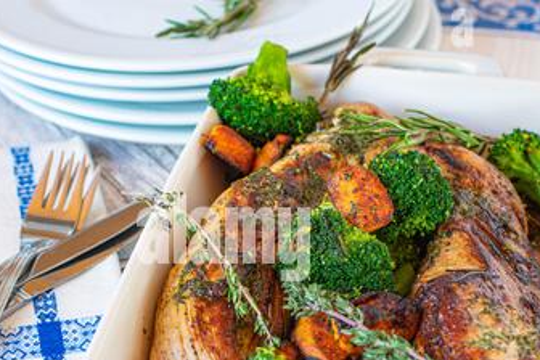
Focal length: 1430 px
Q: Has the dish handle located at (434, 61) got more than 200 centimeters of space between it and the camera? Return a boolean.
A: False
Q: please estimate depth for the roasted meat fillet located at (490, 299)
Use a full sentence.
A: The distance from the camera to the roasted meat fillet located at (490, 299) is 70.4 centimeters.
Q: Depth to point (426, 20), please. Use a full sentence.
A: Along the camera's viewing axis, point (426, 20) is 103.6 centimeters out.
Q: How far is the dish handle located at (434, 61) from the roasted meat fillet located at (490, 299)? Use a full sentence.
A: A straight line from the dish handle located at (434, 61) to the roasted meat fillet located at (490, 299) would be 26.1 centimeters long.
